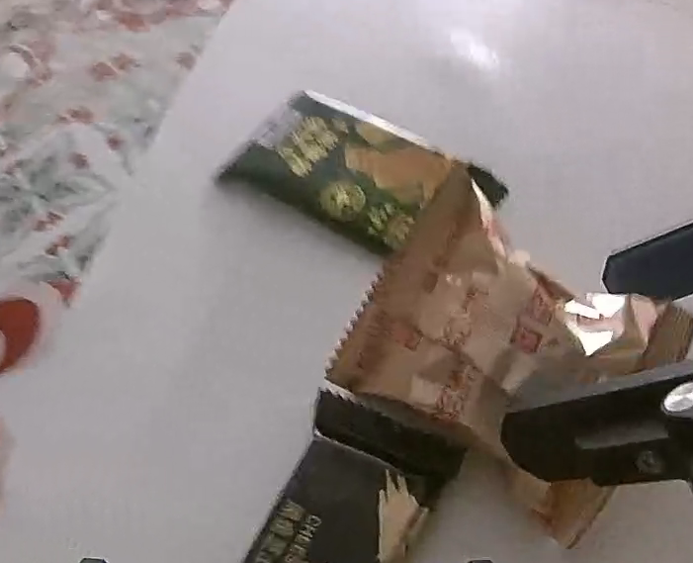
### Does the camera see pixel (191, 331) from a shorter distance than pixel (440, 127)?
Yes.

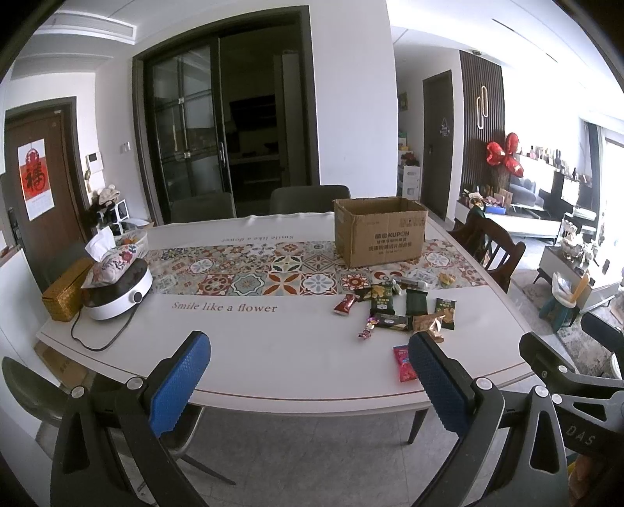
### Does the camera see pixel (466, 101) from a shorter distance than pixel (300, 374)?
No.

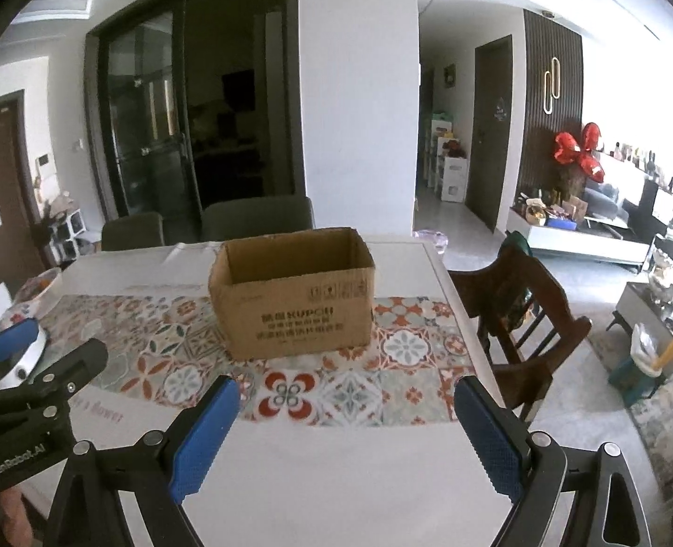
### Does the camera see pixel (363, 504) from a shorter distance than pixel (403, 368)?
Yes.

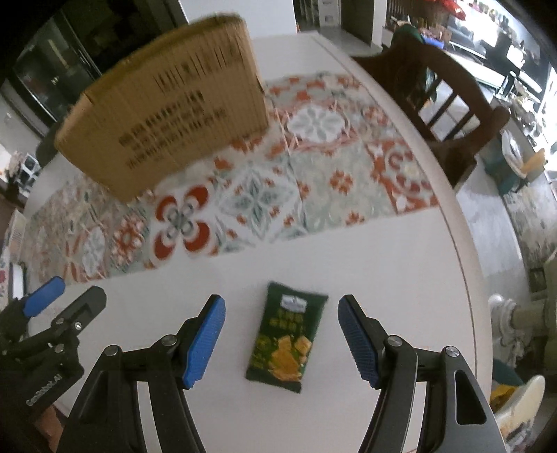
### Does the camera see pixel (224, 130) from a shorter distance than pixel (360, 258)?
No.

